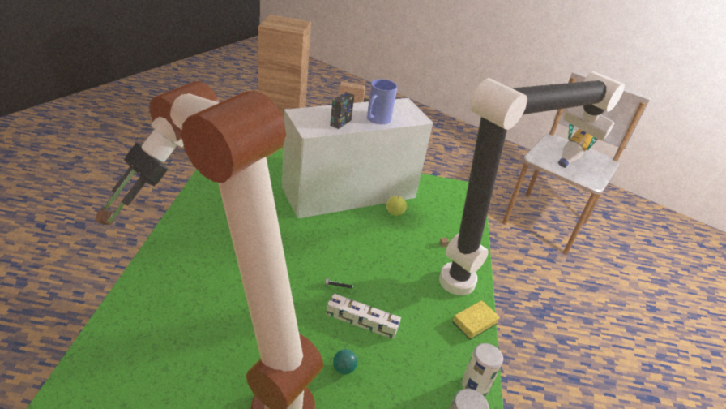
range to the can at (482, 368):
1.2 metres
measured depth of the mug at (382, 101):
1.5 metres
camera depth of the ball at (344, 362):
1.2 metres
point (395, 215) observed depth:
1.7 metres
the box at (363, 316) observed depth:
1.3 metres
